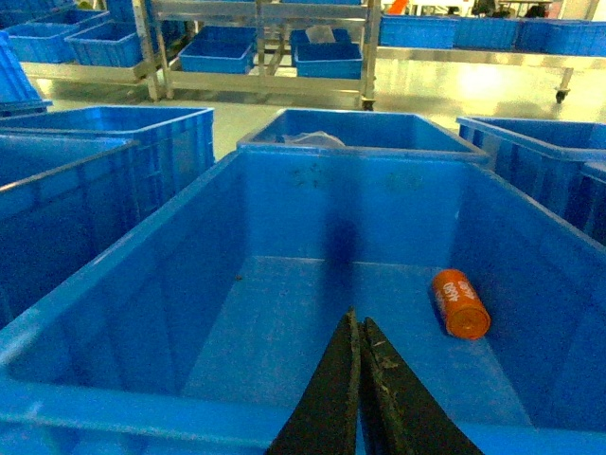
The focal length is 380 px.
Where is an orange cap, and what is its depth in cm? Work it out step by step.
Location: (461, 303)
Edges: (442, 271), (476, 339)
Size in the image = √((476 − 442)² + (339 − 271)²) = 76 px
Physical size ≈ 8.9 cm
Distance from the camera = focal length × physical size / size in the image = 380 × 8.9 / 76 = 44.5 cm
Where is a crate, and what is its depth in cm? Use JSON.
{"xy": [133, 285], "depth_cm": 23.6}
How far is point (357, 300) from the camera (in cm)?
47.6
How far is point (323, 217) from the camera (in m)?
0.532
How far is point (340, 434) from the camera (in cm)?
6.0
